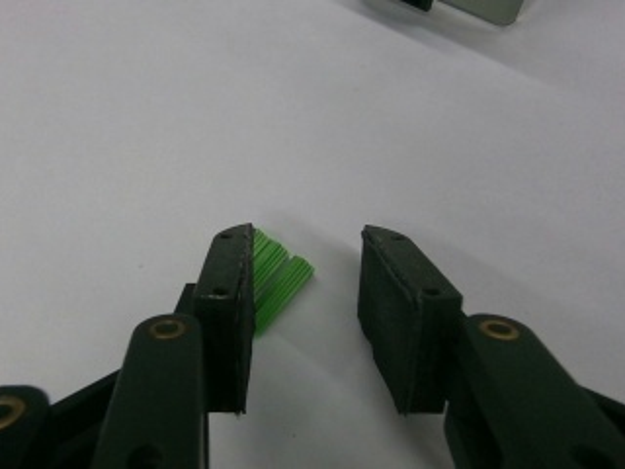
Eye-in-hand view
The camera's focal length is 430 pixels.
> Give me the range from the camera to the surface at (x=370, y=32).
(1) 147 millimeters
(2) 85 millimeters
(1)
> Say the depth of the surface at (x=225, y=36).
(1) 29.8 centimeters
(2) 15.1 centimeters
(2)
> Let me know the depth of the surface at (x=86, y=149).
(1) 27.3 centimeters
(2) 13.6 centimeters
(2)
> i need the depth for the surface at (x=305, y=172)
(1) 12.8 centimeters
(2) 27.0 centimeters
(1)
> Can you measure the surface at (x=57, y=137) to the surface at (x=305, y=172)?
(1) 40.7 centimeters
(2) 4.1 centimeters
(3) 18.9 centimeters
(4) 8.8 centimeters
(4)
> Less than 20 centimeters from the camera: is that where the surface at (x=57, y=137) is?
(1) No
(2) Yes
(2)
